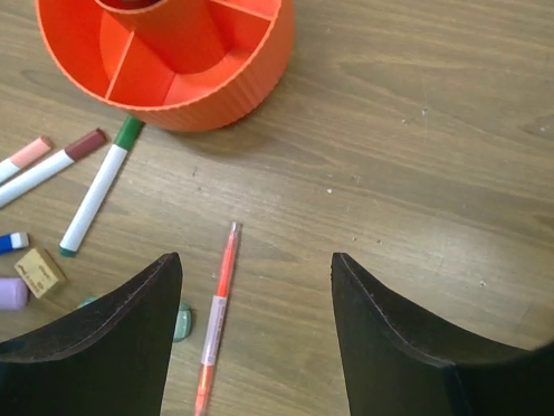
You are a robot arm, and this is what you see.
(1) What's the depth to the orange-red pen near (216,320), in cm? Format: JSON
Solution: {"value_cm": 31.0}
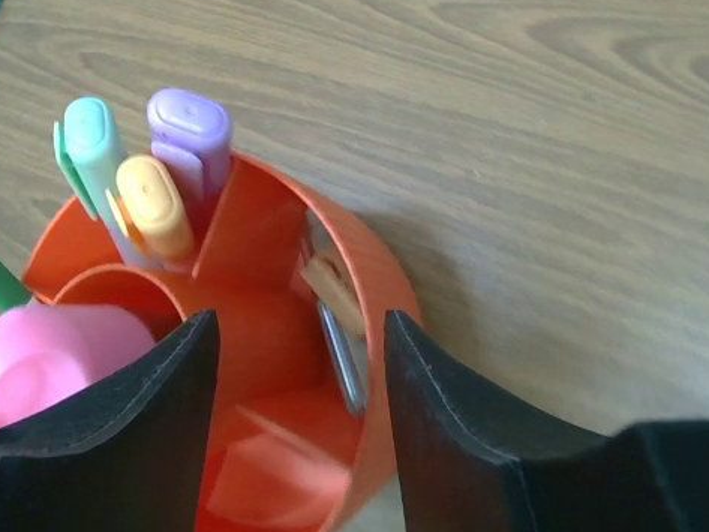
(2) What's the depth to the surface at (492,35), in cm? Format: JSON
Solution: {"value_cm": 26.1}
